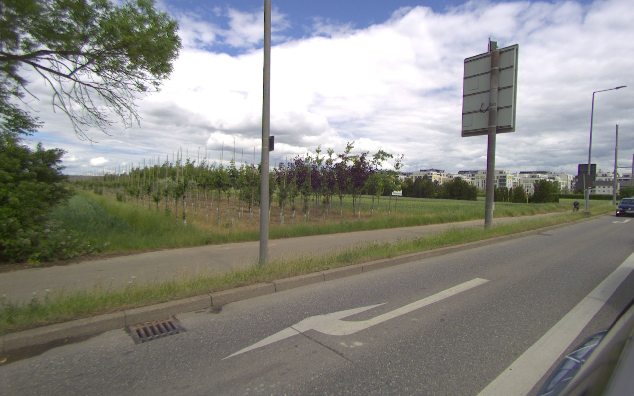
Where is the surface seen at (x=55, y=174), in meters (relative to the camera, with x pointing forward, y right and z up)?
(8.82, -6.91, 0.50)

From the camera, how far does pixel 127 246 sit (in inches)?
399

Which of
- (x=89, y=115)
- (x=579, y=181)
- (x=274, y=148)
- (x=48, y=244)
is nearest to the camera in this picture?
(x=274, y=148)

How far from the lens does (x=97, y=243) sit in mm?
9640

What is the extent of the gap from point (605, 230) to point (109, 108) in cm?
1974

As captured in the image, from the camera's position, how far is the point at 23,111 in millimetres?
9554

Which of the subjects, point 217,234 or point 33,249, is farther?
point 217,234

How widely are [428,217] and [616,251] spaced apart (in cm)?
1361

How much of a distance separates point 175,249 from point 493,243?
32.8 ft

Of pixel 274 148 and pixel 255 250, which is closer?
pixel 274 148

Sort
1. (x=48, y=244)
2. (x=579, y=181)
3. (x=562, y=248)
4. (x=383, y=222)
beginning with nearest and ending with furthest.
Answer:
(x=48, y=244), (x=562, y=248), (x=383, y=222), (x=579, y=181)

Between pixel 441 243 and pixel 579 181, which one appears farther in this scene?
pixel 579 181

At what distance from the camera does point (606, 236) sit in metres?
11.9

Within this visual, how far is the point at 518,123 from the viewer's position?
13.6m

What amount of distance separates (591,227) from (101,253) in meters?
20.2

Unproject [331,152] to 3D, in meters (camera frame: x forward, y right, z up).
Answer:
(30.90, 1.79, 3.80)

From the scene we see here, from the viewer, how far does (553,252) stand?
28.3ft

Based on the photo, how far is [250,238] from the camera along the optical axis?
515 inches

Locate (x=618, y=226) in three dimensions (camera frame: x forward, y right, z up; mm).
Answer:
(15848, 14806, -1510)

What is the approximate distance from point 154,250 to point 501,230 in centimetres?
1175

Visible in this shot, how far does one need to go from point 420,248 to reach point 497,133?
28.1ft

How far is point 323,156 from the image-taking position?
3208cm

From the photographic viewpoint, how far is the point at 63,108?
868cm
